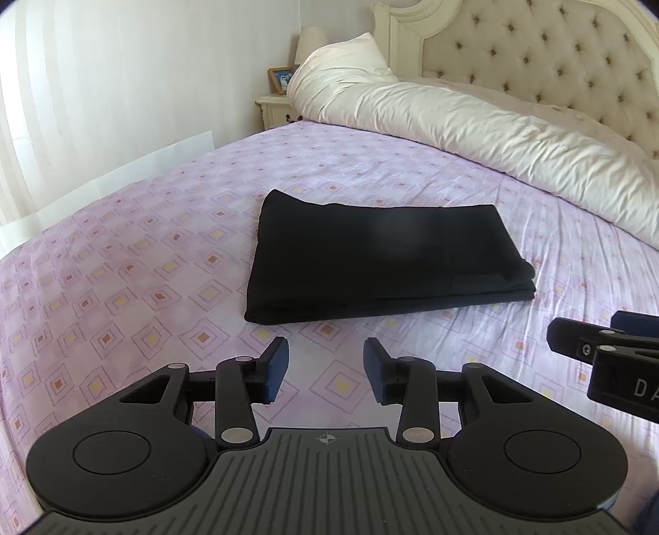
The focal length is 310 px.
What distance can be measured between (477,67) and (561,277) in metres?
1.194

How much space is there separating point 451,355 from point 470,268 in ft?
0.311

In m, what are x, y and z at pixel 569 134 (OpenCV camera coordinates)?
(0.574, -0.324, 0.493)

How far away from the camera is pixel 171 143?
1206 mm

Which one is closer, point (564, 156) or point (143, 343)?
point (143, 343)

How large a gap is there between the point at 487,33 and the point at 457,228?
4.073 ft

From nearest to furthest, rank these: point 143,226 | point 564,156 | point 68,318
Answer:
1. point 68,318
2. point 143,226
3. point 564,156

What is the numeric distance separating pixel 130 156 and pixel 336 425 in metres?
1.358

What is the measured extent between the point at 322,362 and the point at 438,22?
59.39 inches

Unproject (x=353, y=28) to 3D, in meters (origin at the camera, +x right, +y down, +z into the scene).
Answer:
(0.157, -1.339, 1.287)

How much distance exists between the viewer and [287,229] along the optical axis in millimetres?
341

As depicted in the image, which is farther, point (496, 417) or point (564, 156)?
point (564, 156)

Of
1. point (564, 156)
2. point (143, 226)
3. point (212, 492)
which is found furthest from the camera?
point (564, 156)

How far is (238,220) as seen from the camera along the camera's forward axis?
1.350 feet

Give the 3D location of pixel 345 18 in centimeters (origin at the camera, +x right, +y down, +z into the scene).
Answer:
(11.3, -141.2, 127.2)

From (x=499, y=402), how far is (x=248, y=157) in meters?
0.656

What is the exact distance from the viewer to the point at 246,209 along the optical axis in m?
0.434

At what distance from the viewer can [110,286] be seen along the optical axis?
30.1 centimetres

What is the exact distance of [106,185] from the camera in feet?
3.332

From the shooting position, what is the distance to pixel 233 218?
0.414 meters

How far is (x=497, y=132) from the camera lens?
1.784ft

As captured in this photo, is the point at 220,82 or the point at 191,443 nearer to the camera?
the point at 191,443

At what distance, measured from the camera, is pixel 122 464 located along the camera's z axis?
0.043 meters
